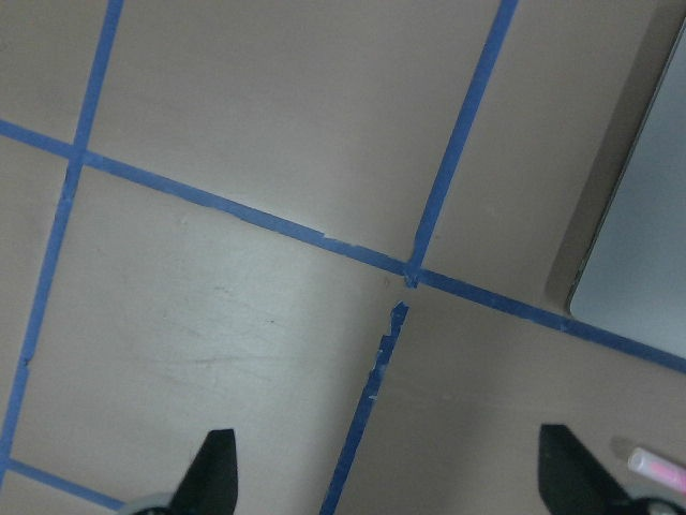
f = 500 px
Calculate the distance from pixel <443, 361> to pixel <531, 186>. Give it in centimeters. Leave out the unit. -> 12.8
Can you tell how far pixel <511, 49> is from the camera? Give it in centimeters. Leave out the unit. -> 30.9
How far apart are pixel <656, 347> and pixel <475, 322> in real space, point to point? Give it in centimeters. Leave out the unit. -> 11.4
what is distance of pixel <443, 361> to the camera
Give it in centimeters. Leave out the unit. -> 33.5
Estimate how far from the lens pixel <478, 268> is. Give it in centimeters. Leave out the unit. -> 32.6
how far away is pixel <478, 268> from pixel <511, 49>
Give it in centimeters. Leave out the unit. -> 13.9
